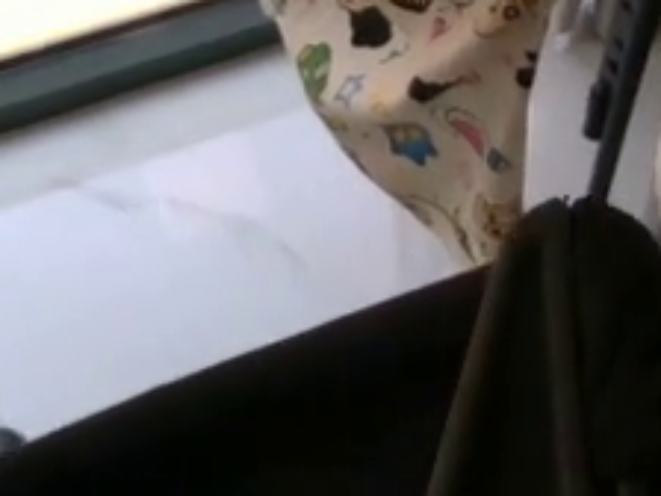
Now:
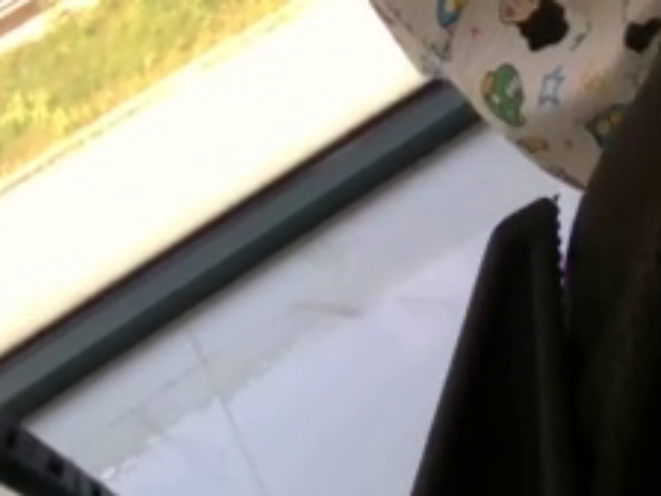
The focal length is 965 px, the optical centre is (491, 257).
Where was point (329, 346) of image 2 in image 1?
[86, 232]
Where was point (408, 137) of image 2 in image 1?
[220, 35]
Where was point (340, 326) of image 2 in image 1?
[103, 213]
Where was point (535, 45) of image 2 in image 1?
[355, 40]
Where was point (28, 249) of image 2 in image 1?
out of view
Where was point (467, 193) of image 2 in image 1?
[266, 110]
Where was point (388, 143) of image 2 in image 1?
[196, 36]
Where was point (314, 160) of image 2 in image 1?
[112, 32]
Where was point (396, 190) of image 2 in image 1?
[194, 87]
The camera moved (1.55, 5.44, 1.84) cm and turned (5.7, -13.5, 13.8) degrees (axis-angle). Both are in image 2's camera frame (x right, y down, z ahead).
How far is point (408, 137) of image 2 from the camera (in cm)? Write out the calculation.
Match in image 1: (220, 35)
Lens distortion: small
With the camera's turn undone = (220, 35) rotated by (-5.7, 13.5, -13.8) degrees = (424, 181)
Disparity in y = 181 - 137 = 44 px
Pixels from centre = 181 - 257 = -76 px
Depth = (focal length × move down - pixels from centre × move ahead) / disparity = (965 × 5.44 - (-76) × 1.84) / 44 = (5249.6 - (-139.84)) / 44 = 5389.44 / 44 = 122.5 cm
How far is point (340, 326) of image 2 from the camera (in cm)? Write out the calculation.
Match in image 1: (103, 213)
Lens distortion: small
With the camera's turn undone = (103, 213) rotated by (-5.7, 13.5, -13.8) degrees = (357, 370)
Disparity in y = 370 - 326 = 44 px
Pixels from centre = 370 - 257 = 113 px
Depth = (focal length × move down - pixels from centre × move ahead) / disparity = (965 × 5.44 - 113 × 1.84) / 44 = (5249.6 - 207.92) / 44 = 5041.68 / 44 = 114.6 cm
